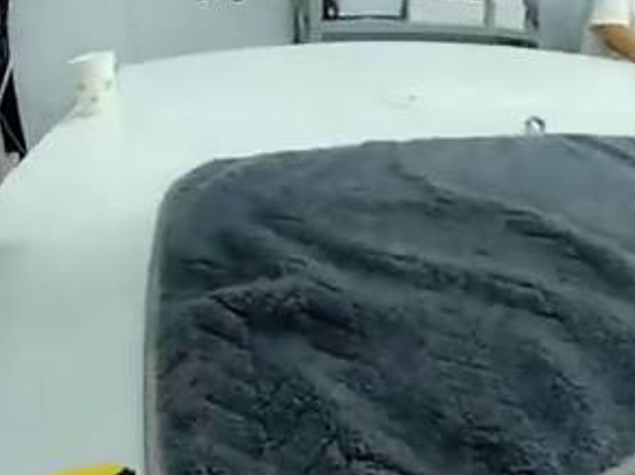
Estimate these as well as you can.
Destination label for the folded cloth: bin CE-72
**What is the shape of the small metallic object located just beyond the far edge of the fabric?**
Ring-like

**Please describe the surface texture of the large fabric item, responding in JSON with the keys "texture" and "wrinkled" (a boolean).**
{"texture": "plush", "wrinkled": true}

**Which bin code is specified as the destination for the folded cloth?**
CE-72

**Tell me how far into the scene the grey towel at (476, 327) sits, measured from the camera. (Unit: m) Number only.**
0.192

**Tell me whether the paper cup at (92, 81) is closer to the camera than the spot at pixel (300, 410). Write 1 for yes and 0 for no.**
0

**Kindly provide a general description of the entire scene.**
A dark grey, plush cloth with visible wrinkles lies spread across a white table. A pale cup stands near the table's far left edge, and a small metallic ring-like object rests beyond the cloth. In the background, there is a grey frame or shelf, and part of a person is visible at the upper right.

**I want to know how far the white table at (18, 338) is from the camera. (Unit: m) Number only.**
0.208

